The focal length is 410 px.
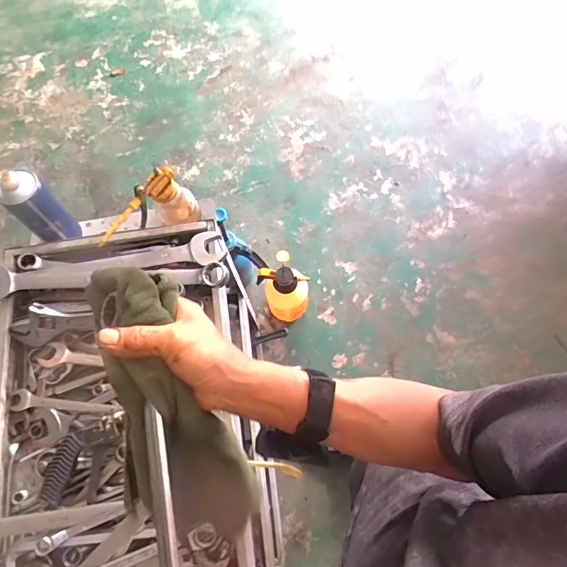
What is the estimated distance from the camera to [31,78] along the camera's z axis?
1.722 meters

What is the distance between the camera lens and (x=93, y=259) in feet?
2.194

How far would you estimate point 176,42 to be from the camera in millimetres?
1805

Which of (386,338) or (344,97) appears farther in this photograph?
(344,97)

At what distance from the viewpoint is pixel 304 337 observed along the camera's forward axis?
1.370 m

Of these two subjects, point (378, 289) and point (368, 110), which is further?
point (368, 110)

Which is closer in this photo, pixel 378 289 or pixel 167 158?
pixel 378 289

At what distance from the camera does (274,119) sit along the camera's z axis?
1.610m

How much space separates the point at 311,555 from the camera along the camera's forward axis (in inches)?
45.61

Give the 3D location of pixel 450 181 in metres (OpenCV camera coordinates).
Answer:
(0.597, -0.366, 1.474)

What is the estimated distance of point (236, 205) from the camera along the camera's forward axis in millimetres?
1552

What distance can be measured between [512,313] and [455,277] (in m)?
0.211

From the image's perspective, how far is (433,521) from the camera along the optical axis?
401 mm

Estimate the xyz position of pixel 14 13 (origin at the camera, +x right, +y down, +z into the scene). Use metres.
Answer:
(-1.207, -1.213, 1.849)

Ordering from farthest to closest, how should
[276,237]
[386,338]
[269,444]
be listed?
1. [276,237]
2. [386,338]
3. [269,444]

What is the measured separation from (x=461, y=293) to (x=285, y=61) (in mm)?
1143

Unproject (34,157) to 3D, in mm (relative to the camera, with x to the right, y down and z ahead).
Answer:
(-967, -488, 1601)

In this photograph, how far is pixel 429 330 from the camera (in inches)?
53.58

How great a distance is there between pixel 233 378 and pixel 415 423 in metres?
0.166

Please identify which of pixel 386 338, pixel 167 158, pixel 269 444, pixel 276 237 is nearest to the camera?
pixel 269 444

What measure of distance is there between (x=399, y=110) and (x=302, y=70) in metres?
0.437

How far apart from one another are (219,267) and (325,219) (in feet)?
3.064

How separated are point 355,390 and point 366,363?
42.21 inches
